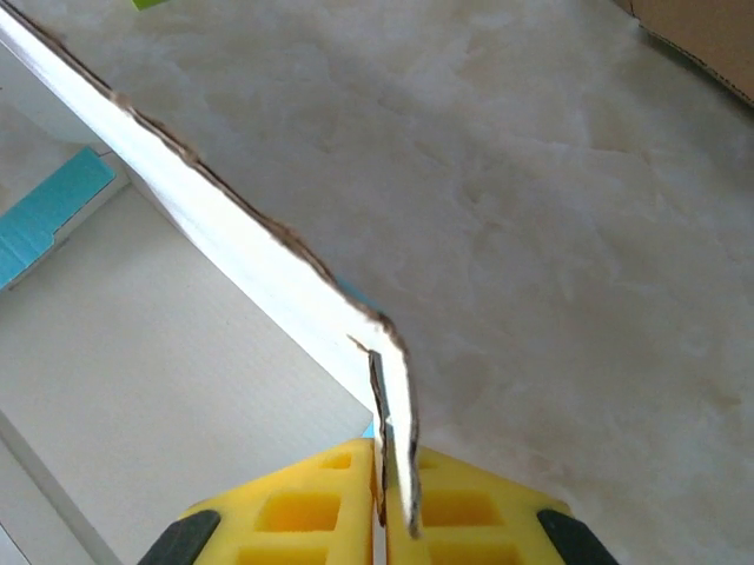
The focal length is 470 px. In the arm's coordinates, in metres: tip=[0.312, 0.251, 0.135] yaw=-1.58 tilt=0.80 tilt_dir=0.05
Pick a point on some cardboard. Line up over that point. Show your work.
Cardboard: pixel (705, 28)
Going straight down, the gripper lands at: (394, 459)
Offset right in the image ≈ 0.177 m
Offset up in the image ≈ 0.223 m
Image right, in the arm's axes = (cos(yaw), sin(yaw)) = (cos(-1.58), sin(-1.58)) = (-0.009, -1.000)
Image up, in the arm's axes = (-sin(yaw), cos(yaw)) = (1.000, -0.009)
Move = offset right * image right + offset up * image up = 0.177 * (-0.009, -1.000) + 0.223 * (1.000, -0.009) = (0.221, -0.179) m
New position = tip + move = (0.312, 0.251) + (0.221, -0.179) = (0.533, 0.072) m
Distance to move = sqrt(0.221^2 + (-0.179)^2) = 0.284 m
Lined up already (within 0.02 m)? 0.284 >= 0.02, so no
